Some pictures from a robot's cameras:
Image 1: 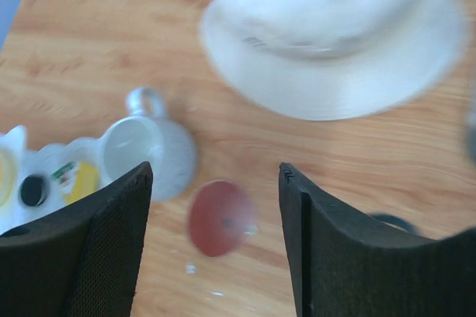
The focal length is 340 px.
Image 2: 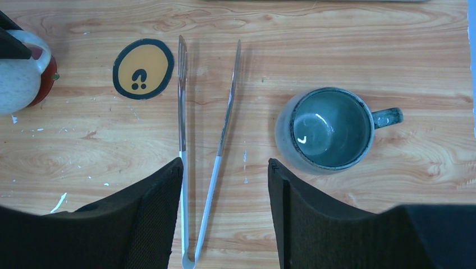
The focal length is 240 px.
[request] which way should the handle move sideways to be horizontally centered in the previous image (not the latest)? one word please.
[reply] right
